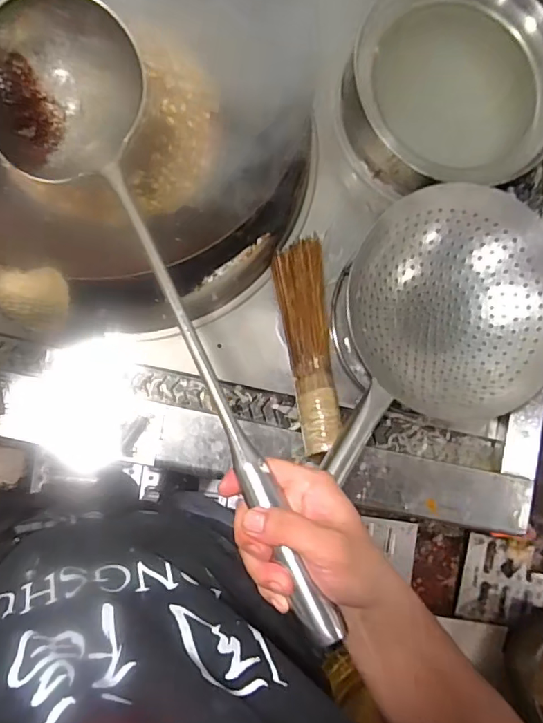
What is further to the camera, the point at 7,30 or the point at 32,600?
the point at 7,30

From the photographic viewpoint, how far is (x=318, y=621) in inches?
12.32

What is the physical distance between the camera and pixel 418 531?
158.6cm

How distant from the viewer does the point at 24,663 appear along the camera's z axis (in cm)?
26.4

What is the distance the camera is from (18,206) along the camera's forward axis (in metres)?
0.565

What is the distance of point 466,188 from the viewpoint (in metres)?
0.704

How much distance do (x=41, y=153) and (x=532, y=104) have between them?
0.679 metres

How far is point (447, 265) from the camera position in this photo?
2.504ft

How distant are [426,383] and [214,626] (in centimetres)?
50.7

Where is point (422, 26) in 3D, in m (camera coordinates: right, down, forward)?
(0.195, -0.444, 0.741)

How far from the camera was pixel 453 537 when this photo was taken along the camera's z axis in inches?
63.17

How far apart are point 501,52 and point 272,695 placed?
83.9 cm

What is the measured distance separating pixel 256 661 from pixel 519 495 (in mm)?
585

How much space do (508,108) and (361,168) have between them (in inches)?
8.38

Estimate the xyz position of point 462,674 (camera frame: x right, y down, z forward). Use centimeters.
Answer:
(13.1, 21.9, 35.2)

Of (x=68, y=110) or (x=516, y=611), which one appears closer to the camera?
(x=68, y=110)

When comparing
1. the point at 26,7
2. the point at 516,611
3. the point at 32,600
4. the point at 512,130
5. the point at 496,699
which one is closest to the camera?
the point at 32,600

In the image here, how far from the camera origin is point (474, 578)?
62.27 inches

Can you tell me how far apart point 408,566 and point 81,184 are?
4.566 feet

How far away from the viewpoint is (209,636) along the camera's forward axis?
298 millimetres

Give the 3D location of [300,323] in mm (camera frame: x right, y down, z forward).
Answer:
(34, -47, 666)

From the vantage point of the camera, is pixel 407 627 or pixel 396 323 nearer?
pixel 407 627

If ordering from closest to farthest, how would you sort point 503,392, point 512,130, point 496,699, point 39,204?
point 496,699, point 39,204, point 503,392, point 512,130
